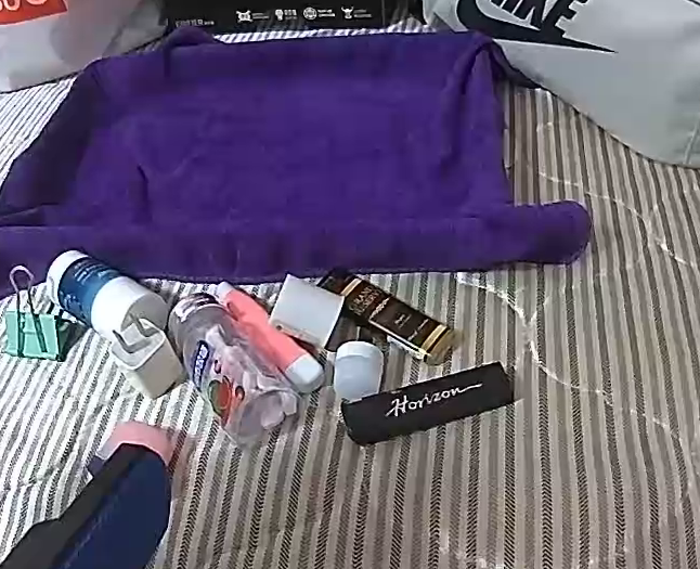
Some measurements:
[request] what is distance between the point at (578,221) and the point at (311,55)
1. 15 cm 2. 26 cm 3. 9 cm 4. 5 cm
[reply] 2.
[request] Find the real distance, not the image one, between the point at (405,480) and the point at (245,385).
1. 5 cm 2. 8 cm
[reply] 2.
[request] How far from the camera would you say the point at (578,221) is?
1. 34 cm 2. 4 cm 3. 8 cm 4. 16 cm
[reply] 1.
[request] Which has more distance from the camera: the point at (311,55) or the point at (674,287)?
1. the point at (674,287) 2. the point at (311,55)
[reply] 2.
